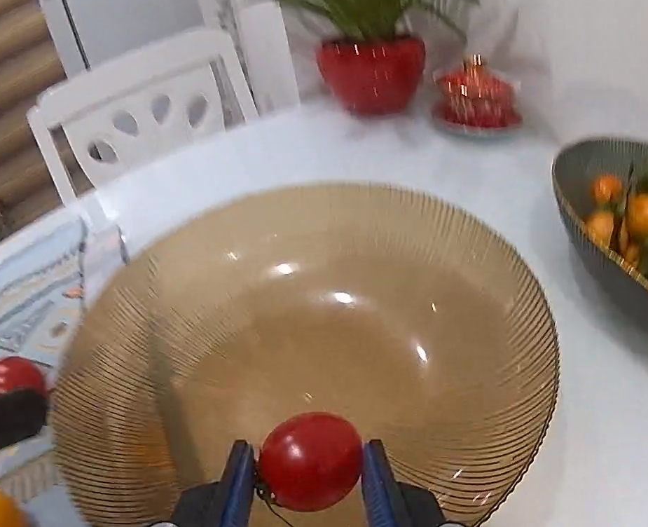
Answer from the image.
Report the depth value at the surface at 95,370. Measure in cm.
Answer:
It's 23.4 cm away.
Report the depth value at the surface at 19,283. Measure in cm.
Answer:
It's 40.1 cm away.
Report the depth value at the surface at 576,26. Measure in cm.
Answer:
It's 38.8 cm away.
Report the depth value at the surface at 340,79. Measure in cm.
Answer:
It's 56.9 cm away.
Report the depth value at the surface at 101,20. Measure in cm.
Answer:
It's 89.3 cm away.
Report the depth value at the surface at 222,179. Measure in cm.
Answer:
It's 52.3 cm away.
